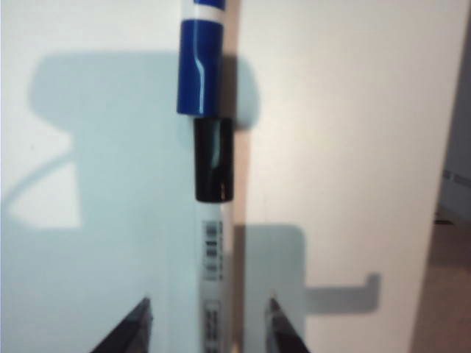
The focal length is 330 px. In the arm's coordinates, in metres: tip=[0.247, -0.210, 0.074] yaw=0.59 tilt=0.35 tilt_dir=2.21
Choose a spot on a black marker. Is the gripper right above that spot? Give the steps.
Black marker: pixel (212, 279)
Spot straight below the gripper: (219, 263)
Gap right in the image ≈ -0.003 m
Gap up in the image ≈ -0.006 m
Image right, in the arm's axes = (cos(yaw), sin(yaw)) = (cos(0.59), sin(0.59)) = (0.831, 0.556)
Image up, in the arm's axes = (-sin(yaw), cos(yaw)) = (-0.556, 0.831)
Move = gap right · image right + gap up · image up = -0.003 · (0.831, 0.556) + (-0.006) · (-0.556, 0.831) = (0.001, -0.007) m
New position = tip + move = (0.247, -0.210) + (0.001, -0.007) = (0.248, -0.217) m
Length of the move = √(0.001² + (-0.007)²) = 0.007 m
Lined up (within 0.02 m)? 0.007 < 0.02, so yes
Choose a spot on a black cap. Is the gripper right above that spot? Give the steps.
Black cap: pixel (213, 160)
Spot straight below the gripper: (219, 263)
Gap right in the image ≈ -0.002 m
Gap up in the image ≈ 0.040 m
Image right, in the arm's axes = (cos(yaw), sin(yaw)) = (cos(0.59), sin(0.59)) = (0.831, 0.556)
Image up, in the arm's axes = (-sin(yaw), cos(yaw)) = (-0.556, 0.831)
Move = gap right · image right + gap up · image up = -0.002 · (0.831, 0.556) + 0.040 · (-0.556, 0.831) = (-0.024, 0.032) m
New position = tip + move = (0.247, -0.210) + (-0.024, 0.032) = (0.223, -0.178) m
Length of the move = √((-0.024)² + 0.032²) = 0.040 m
Lined up (within 0.02 m)? 0.040 ≥ 0.02, so no
